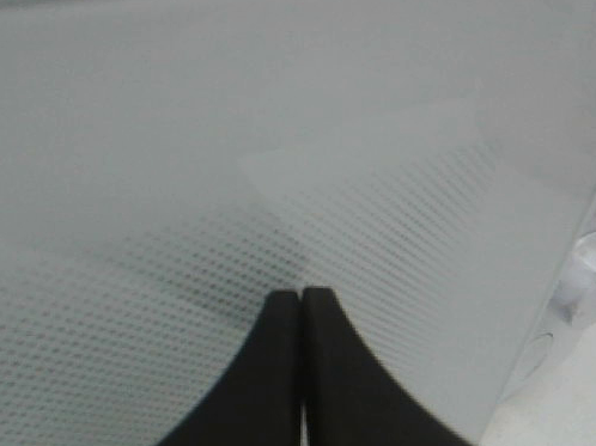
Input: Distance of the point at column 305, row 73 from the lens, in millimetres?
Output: ~98 mm
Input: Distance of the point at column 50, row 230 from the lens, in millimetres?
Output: ~90 mm
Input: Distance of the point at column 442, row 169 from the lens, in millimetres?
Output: ~133 mm
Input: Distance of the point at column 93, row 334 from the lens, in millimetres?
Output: ~106 mm
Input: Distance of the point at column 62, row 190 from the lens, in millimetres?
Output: ~87 mm
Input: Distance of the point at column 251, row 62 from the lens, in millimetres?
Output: ~92 mm
